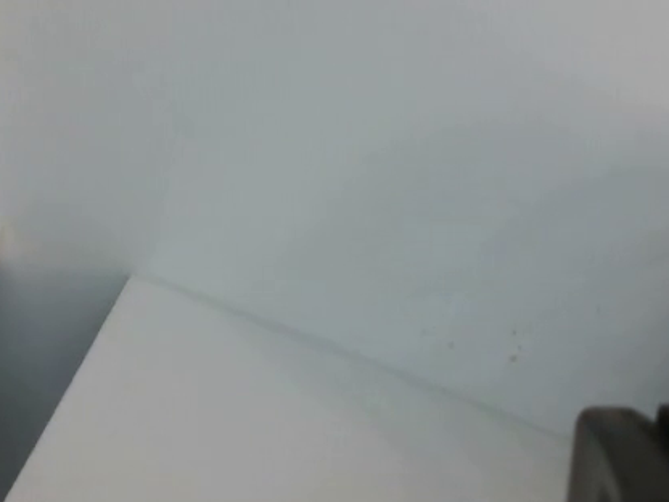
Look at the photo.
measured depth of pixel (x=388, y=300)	0.660 m.
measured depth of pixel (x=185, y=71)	0.581 m.
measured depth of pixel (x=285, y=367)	0.648 m.
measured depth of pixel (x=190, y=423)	0.568 m.
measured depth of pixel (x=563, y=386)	0.689 m.
